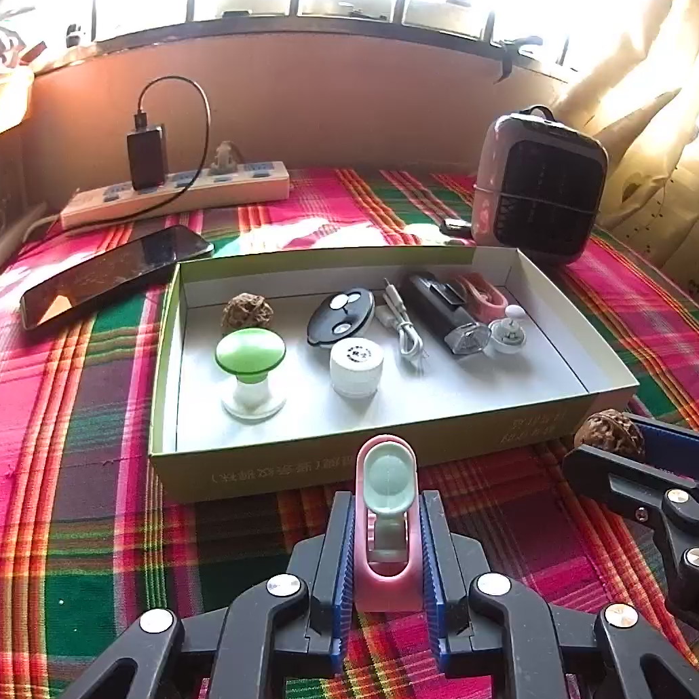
Which of the pink clip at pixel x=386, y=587 or the phone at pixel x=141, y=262 would a ball rolled straight from the camera at constant speed take longer to hit, if aimed at each in turn?
Options: the pink clip | the phone
=> the phone
From the camera's view, would pushing the phone on its left side make it slide toward the white cap at pixel x=356, y=360?
Options: yes | no
=> yes
From which side should air be blown at the phone to move it toward the photo's middle, left or right?
Options: left | right
=> left
